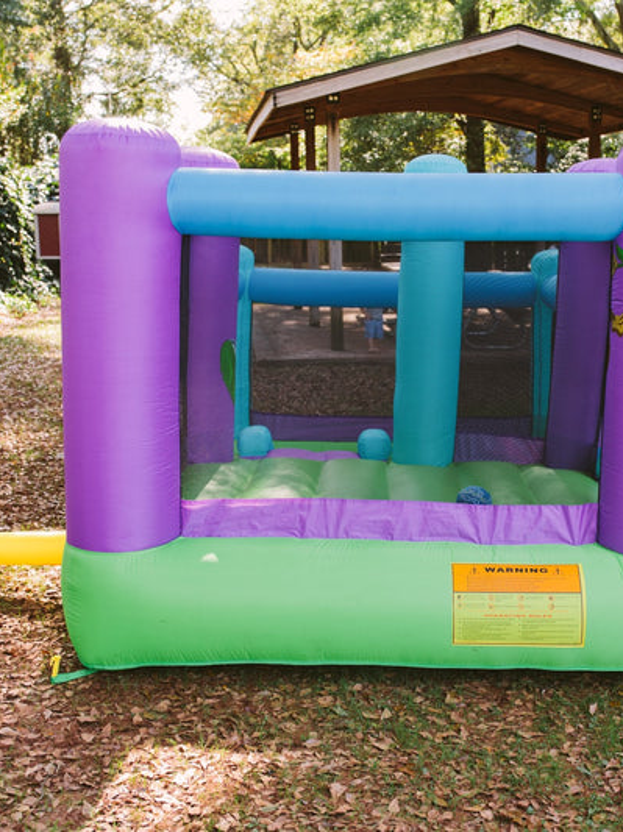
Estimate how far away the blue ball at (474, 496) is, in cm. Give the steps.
Edge pixels: (456, 497), (492, 497)
Real size ≈ 15.7 cm
Size in pixels = 492 - 456 = 36 px
Focal length ≈ 920 px
Distance = focal length * real size / size in pixels = 920 * 15.7 / 36 = 401.2 cm
